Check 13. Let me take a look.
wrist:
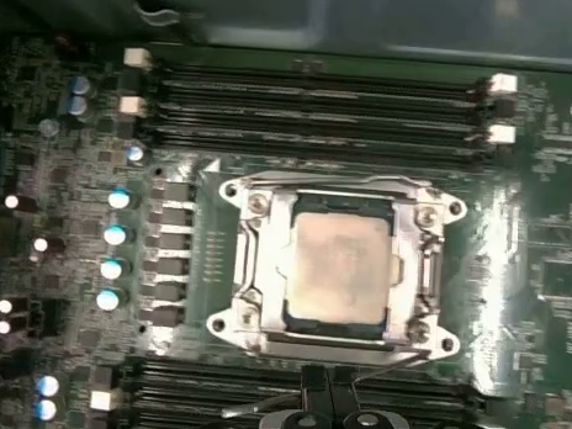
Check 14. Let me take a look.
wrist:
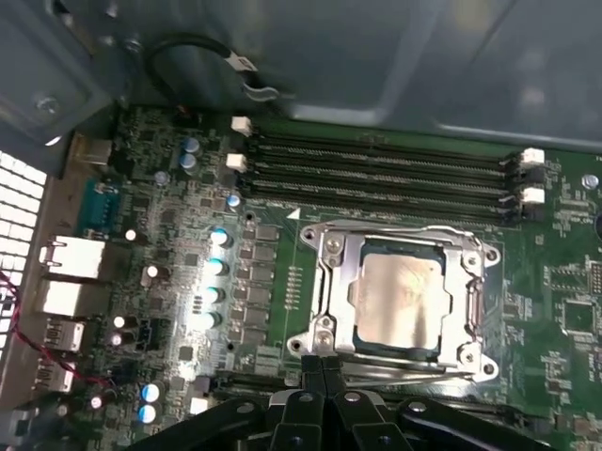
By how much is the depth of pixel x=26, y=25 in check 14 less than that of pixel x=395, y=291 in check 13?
82 mm
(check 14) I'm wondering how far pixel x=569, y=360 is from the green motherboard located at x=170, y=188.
219 mm
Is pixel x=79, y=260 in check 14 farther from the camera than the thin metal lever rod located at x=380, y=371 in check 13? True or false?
false
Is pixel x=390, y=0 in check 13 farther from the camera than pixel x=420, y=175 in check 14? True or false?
false
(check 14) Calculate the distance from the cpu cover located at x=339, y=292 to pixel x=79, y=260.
118 mm
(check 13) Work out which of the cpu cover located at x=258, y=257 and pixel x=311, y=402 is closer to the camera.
pixel x=311, y=402
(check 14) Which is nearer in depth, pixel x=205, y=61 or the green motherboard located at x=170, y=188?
pixel x=205, y=61
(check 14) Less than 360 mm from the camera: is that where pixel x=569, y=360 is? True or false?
true
